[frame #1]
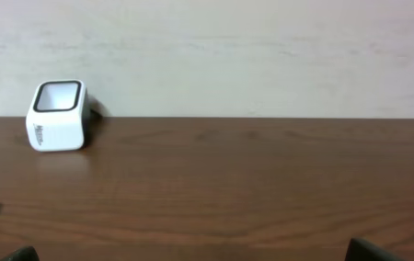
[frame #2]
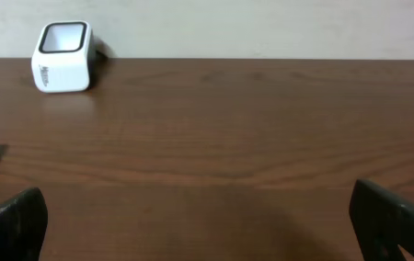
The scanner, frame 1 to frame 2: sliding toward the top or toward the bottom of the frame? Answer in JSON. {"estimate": "toward the top"}
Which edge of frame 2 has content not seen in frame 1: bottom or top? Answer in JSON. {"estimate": "bottom"}
